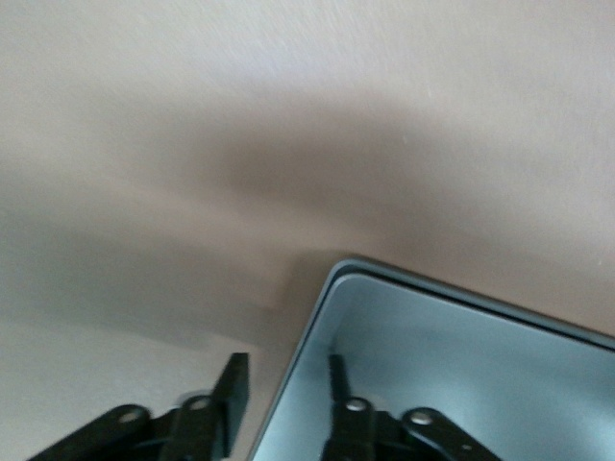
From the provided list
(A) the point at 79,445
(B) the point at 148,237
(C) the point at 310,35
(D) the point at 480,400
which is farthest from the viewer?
(D) the point at 480,400

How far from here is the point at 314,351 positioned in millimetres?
171

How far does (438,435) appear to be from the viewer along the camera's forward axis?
10.0 centimetres

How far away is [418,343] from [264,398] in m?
0.082

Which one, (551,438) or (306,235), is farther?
(551,438)

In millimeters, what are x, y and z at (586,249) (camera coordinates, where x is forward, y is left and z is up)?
(157, -118, -6)

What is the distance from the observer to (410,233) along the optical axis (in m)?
0.152

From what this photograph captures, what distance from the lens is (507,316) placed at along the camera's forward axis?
168mm

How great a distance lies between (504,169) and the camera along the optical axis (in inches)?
5.59

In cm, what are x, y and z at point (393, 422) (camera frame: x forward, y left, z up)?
(11.8, -2.6, -6.0)

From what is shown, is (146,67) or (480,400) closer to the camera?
(146,67)

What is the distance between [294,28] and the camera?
12.1 centimetres

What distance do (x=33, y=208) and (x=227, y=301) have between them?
84 millimetres

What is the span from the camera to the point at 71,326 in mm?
167

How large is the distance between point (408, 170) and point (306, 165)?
3.9cm

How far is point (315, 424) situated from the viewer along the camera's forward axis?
190 mm

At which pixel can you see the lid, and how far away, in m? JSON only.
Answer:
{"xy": [461, 383], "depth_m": 0.181}

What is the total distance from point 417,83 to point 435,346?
114 millimetres
